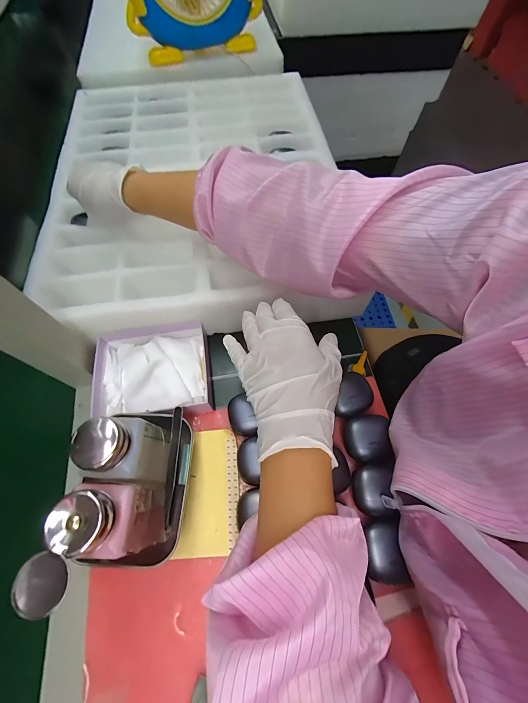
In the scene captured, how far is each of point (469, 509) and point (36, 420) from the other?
3.278 ft

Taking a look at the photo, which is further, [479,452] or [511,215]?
[479,452]

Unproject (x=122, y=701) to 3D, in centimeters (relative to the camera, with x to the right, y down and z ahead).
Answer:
(-12.2, 30.3, 25.1)

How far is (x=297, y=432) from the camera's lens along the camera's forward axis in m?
0.200

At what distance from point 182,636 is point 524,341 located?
1.207ft

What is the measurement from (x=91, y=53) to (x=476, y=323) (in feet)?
4.226

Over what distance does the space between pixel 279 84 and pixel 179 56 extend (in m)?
0.239

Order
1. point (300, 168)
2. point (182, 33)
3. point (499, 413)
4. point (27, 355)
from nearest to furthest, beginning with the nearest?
point (499, 413)
point (300, 168)
point (27, 355)
point (182, 33)

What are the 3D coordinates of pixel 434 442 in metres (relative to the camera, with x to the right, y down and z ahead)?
(0.153, 0.081, 0.261)

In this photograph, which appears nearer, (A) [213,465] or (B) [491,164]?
(A) [213,465]

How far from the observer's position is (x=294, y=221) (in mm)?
257

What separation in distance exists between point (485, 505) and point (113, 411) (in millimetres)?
360

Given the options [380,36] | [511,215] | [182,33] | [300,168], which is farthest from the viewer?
[380,36]

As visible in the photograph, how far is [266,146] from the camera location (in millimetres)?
489

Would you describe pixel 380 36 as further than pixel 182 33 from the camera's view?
Yes

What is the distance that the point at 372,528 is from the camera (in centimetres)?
28.8

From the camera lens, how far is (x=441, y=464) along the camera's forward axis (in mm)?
236

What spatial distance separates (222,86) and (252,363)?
611 millimetres

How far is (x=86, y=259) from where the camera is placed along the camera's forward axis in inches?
15.54

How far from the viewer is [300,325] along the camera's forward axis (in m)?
0.254

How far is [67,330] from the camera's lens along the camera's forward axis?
31.8cm

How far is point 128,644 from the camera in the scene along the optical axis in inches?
10.50

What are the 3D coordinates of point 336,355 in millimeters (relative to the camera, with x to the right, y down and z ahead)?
(65, 3, 261)
